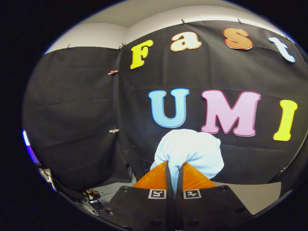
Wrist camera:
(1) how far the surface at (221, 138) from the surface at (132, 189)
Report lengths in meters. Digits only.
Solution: 0.633
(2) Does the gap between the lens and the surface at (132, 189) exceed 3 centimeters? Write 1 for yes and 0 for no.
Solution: 1
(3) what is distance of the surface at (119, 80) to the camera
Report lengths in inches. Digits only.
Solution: 41.4
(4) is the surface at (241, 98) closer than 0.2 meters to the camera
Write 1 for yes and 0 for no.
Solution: 0
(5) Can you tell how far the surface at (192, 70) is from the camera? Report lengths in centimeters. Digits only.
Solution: 57.3
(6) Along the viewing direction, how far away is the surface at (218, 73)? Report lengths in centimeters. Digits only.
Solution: 47.5
